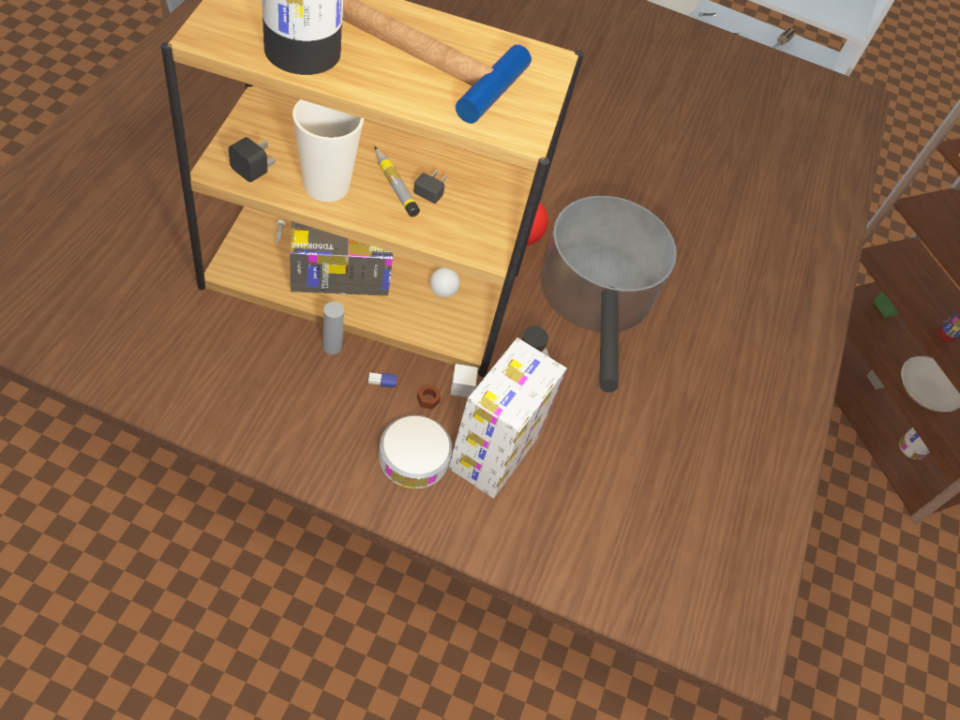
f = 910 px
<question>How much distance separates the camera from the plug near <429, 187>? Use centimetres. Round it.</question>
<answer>105 centimetres.</answer>
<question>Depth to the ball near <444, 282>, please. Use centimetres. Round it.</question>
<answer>119 centimetres.</answer>
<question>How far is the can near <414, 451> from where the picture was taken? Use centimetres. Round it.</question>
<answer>106 centimetres.</answer>
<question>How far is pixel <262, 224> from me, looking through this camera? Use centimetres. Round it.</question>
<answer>124 centimetres.</answer>
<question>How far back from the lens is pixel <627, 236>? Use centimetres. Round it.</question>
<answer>131 centimetres.</answer>
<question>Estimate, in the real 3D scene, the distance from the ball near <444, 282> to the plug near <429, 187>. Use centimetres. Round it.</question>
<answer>17 centimetres.</answer>
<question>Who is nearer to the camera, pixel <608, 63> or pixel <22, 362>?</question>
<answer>Pixel <22, 362>.</answer>
